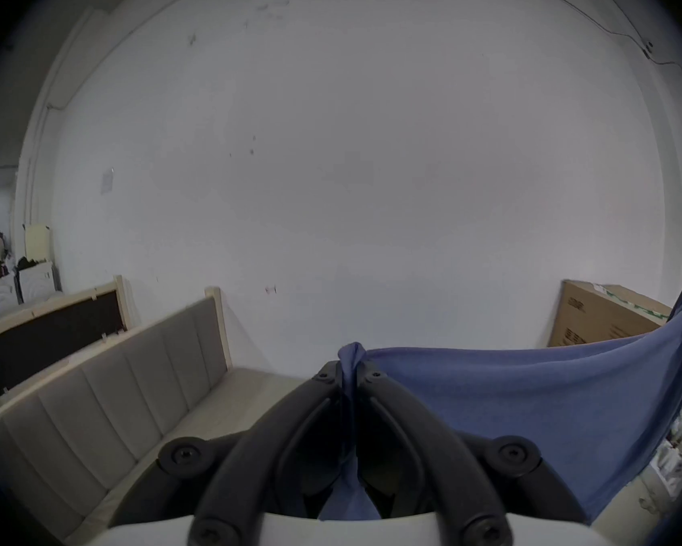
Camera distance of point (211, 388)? 31.1 inches
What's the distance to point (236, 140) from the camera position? 30.6 inches
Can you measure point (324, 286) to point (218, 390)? 25.0 inches
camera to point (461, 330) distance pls 31.7 inches
